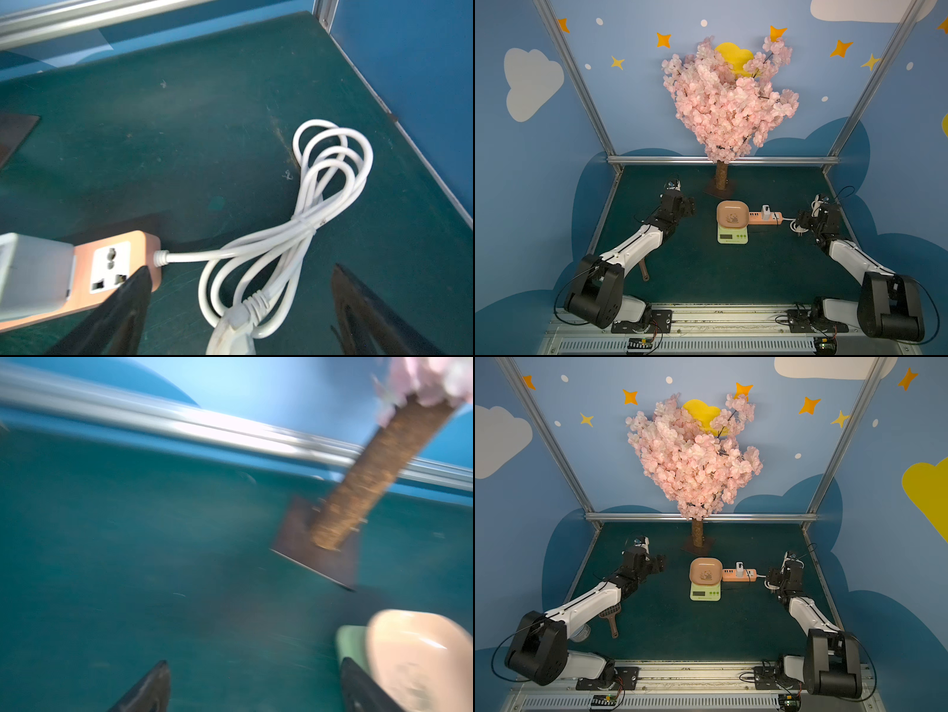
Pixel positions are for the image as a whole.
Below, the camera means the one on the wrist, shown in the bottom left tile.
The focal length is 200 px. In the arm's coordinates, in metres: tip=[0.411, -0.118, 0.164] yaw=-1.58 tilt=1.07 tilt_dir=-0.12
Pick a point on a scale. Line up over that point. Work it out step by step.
Scale: at (350, 641)
Going straight down, the gripper lands at: (228, 678)
Offset right in the picture ≈ 0.148 m
Offset up in the picture ≈ 0.036 m
Picture right, in the arm's axes = (cos(yaw), sin(yaw)) = (cos(-1.58), sin(-1.58)) = (-0.009, -1.000)
Picture up, in the arm's axes = (-sin(yaw), cos(yaw)) = (1.000, -0.009)
Move = offset right × picture right + offset up × picture up = 0.148 × (-0.009, -1.000) + 0.036 × (1.000, -0.009) = (0.035, -0.148) m
Target = tip + move = (0.411, -0.118) + (0.035, -0.148) = (0.446, -0.266) m
Length of the move = √(0.035² + (-0.148)²) = 0.152 m
Lined up already (within 0.02 m)? 0.152 ≥ 0.02, so no
